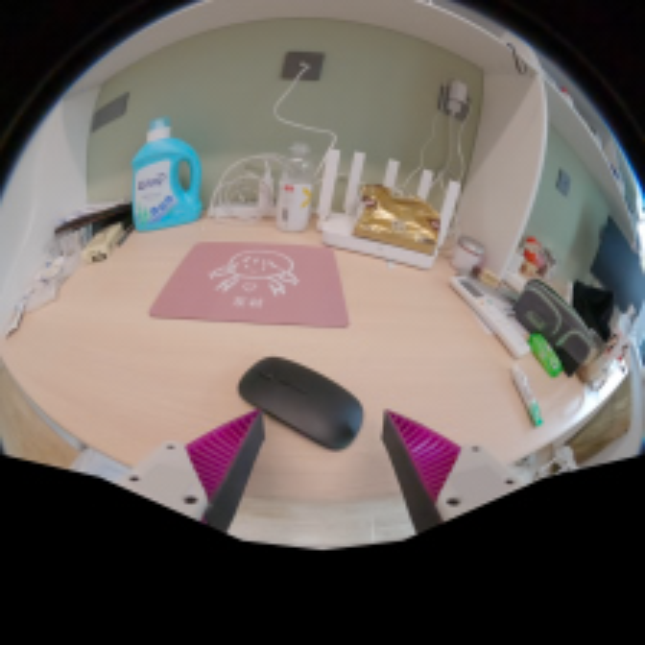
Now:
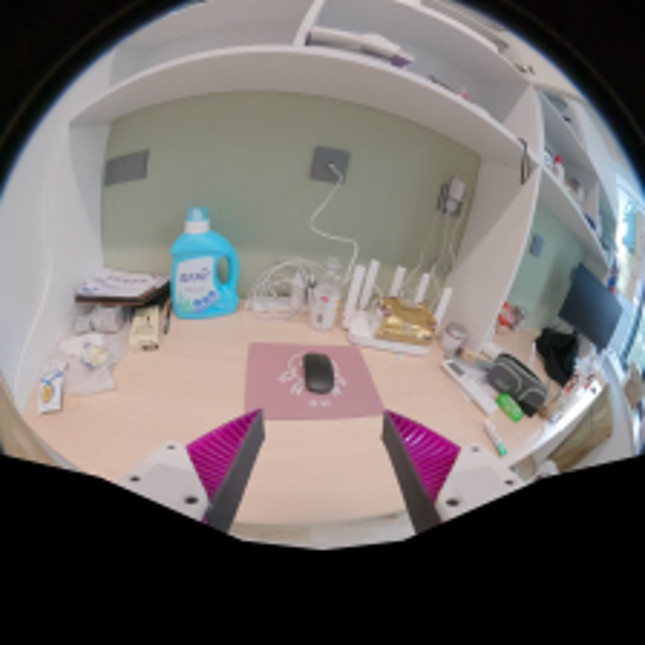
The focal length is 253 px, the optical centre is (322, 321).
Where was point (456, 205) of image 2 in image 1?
[460, 108]
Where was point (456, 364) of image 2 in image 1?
[471, 283]
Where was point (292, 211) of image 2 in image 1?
[262, 111]
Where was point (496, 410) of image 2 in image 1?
[528, 353]
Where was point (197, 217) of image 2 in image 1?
[158, 126]
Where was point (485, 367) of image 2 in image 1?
[509, 297]
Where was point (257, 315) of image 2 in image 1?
[219, 220]
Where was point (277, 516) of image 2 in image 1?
[131, 452]
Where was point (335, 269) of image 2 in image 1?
[302, 155]
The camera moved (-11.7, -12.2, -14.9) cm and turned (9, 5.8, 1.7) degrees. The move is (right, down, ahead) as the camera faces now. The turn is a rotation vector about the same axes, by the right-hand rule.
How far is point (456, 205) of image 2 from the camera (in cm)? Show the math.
In image 1: (460, 108)
Lens distortion: too large to triangulate
Estimated depth ≈ 61.6 cm
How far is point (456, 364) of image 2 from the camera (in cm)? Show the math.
In image 1: (471, 283)
Lens distortion: too large to triangulate
Estimated depth ≈ 58.9 cm
